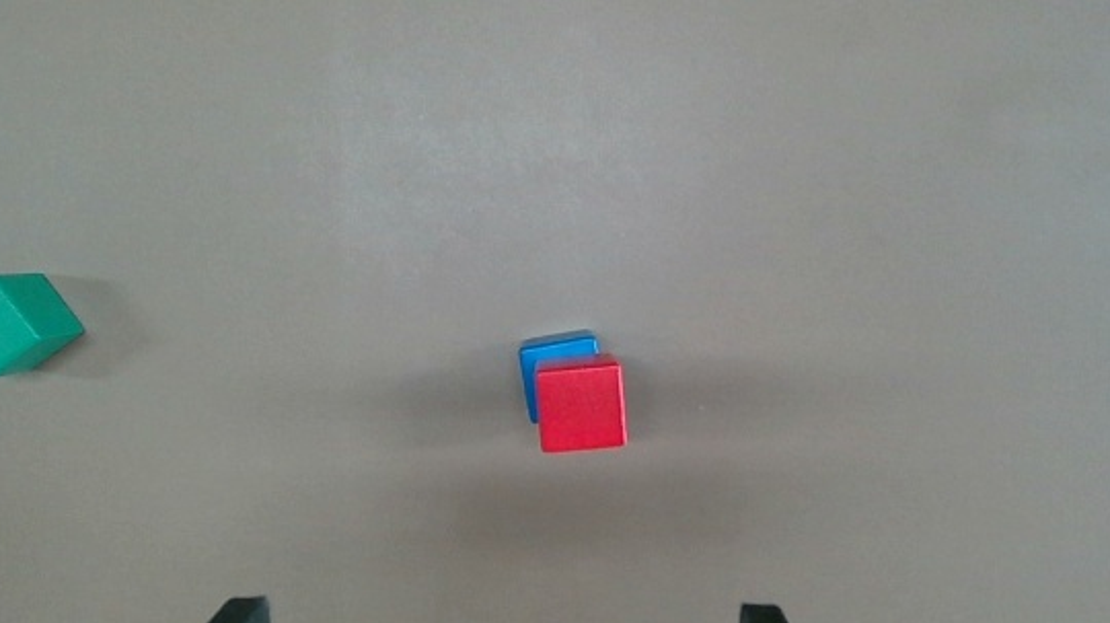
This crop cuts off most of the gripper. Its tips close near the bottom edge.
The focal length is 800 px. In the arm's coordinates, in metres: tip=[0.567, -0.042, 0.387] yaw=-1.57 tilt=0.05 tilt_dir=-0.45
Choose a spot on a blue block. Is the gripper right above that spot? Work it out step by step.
Blue block: pixel (562, 346)
Spot straight below the gripper: (531, 385)
Error right in the image ~ 0.020 m
Error up in the image ~ 0.024 m
Image right, in the arm's axes = (cos(yaw), sin(yaw)) = (cos(-1.57), sin(-1.57)) = (0.001, -1.000)
Image up, in the arm's axes = (-sin(yaw), cos(yaw)) = (1.000, 0.001)
Move = error right * image right + error up * image up = 0.020 * (0.001, -1.000) + 0.024 * (1.000, 0.001) = (0.024, -0.020) m
Goal = tip + move = (0.567, -0.042) + (0.024, -0.020) = (0.591, -0.062) m
Length of the move = sqrt(0.024**2 + (-0.020)**2) = 0.031 m
Lined up (within 0.02 m)? 0.031 >= 0.02, so no
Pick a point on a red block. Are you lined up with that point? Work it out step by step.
Red block: pixel (580, 389)
Spot straight below the gripper: (531, 385)
Error right in the image ~ 0.028 m
Error up in the image ~ 0.004 m
Image right, in the arm's axes = (cos(yaw), sin(yaw)) = (cos(-1.57), sin(-1.57)) = (0.001, -1.000)
Image up, in the arm's axes = (-sin(yaw), cos(yaw)) = (1.000, 0.001)
Move = error right * image right + error up * image up = 0.028 * (0.001, -1.000) + 0.004 * (1.000, 0.001) = (0.004, -0.028) m
Goal = tip + move = (0.567, -0.042) + (0.004, -0.028) = (0.571, -0.070) m
Length of the move = sqrt(0.004**2 + (-0.028)**2) = 0.028 m
Lined up (within 0.02 m)? 0.028 >= 0.02, so no
